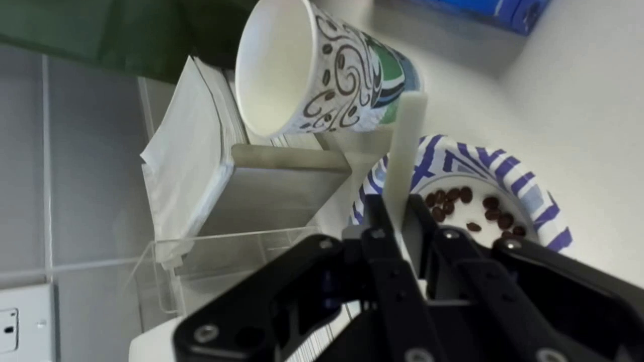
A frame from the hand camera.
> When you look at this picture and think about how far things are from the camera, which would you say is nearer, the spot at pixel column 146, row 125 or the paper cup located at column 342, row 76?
The paper cup located at column 342, row 76
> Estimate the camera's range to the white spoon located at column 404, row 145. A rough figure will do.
16 cm
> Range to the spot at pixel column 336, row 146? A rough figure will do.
35 cm
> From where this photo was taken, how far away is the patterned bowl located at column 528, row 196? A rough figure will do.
19 cm
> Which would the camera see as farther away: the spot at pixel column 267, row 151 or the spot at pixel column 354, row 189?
The spot at pixel column 354, row 189
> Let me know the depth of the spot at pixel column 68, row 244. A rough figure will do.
35 cm
